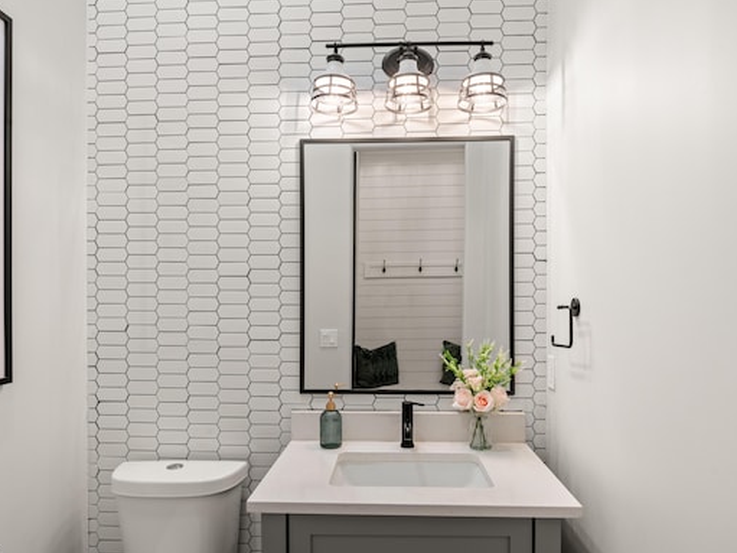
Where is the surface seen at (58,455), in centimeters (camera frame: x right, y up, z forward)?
(-105, -61, 194)

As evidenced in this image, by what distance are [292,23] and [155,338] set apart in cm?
126

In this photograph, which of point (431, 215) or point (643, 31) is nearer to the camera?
point (643, 31)

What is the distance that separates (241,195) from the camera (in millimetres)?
2100

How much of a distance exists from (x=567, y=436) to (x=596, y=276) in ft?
1.82

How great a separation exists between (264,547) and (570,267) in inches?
47.2

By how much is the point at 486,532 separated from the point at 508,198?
1114 millimetres

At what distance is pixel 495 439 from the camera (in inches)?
80.0

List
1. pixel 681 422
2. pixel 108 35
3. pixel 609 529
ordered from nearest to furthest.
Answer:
pixel 681 422
pixel 609 529
pixel 108 35

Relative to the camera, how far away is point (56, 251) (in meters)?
1.92

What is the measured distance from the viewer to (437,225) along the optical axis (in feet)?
6.74

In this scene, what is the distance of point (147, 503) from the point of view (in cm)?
183

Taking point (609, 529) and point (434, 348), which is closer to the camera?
point (609, 529)

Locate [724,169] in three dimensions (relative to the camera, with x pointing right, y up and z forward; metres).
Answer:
(0.60, 0.18, 0.97)

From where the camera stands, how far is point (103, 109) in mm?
2116

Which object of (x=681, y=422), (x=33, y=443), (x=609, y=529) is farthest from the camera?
(x=33, y=443)

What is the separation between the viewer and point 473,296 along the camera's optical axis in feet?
6.75

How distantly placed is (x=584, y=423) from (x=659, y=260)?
64cm

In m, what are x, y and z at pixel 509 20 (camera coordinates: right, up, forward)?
(0.50, 0.91, 2.06)

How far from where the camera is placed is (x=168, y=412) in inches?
82.9

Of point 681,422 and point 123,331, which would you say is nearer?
point 681,422

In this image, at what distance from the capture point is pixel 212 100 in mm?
2112

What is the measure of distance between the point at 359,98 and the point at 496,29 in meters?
0.55
